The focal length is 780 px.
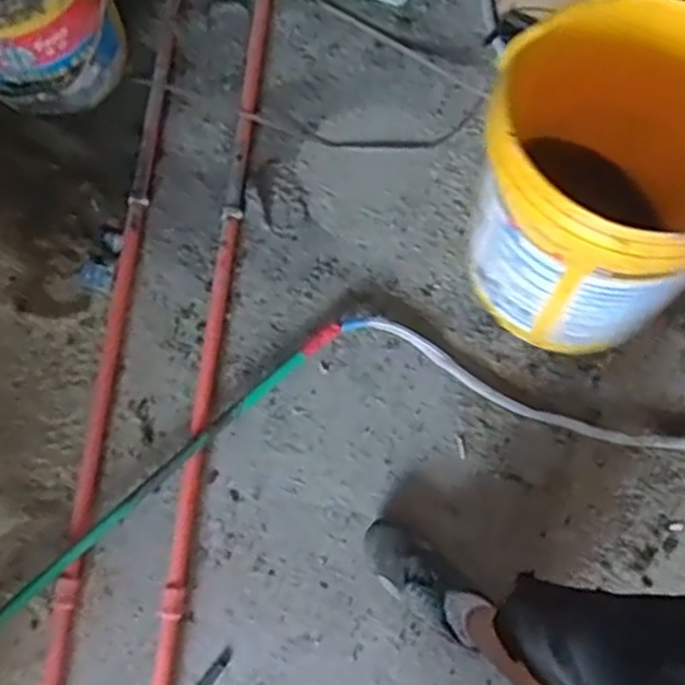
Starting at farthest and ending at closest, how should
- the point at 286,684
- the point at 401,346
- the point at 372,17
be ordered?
1. the point at 372,17
2. the point at 401,346
3. the point at 286,684

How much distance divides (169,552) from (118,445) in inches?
8.04

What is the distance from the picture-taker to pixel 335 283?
56.56 inches

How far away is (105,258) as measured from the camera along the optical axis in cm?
143.3

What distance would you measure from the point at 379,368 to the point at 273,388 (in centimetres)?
19.0

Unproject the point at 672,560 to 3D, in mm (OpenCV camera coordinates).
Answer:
(550, 362, 1282)

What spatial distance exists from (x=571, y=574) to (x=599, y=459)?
20.0 cm

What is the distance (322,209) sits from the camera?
147.8 cm

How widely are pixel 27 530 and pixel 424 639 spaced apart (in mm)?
674

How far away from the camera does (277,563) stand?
1302 millimetres

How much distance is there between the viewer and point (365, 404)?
4.488 feet

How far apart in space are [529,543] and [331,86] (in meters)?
0.95

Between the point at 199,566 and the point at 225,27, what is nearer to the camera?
the point at 199,566

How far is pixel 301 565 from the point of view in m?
1.30

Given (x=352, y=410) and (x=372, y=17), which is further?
(x=372, y=17)

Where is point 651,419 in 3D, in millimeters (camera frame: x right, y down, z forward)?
(537, 134, 1344)

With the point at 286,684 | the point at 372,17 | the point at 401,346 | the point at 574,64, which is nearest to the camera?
the point at 574,64

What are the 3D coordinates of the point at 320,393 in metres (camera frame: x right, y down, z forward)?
(-0.038, 0.090, 1.370)

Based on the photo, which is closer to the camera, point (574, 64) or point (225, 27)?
point (574, 64)

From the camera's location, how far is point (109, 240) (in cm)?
144.7

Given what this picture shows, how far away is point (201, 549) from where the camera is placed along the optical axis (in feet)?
4.30

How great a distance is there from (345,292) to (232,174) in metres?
0.31

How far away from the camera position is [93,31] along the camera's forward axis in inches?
55.28
